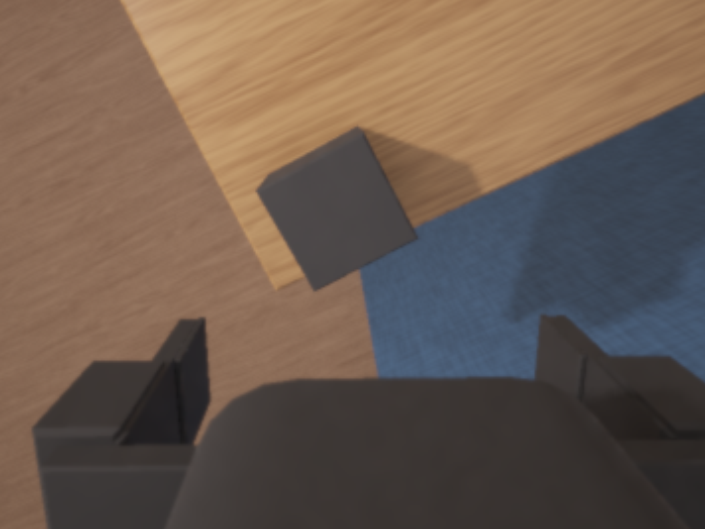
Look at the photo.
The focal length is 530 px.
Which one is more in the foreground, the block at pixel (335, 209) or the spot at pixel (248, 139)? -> The block at pixel (335, 209) is closest.
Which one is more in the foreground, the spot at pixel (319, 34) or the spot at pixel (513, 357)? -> The spot at pixel (319, 34) is closest.
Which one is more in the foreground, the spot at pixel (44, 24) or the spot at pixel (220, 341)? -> The spot at pixel (44, 24) is closest.
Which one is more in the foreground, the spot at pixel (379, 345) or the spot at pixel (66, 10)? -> The spot at pixel (379, 345) is closest.
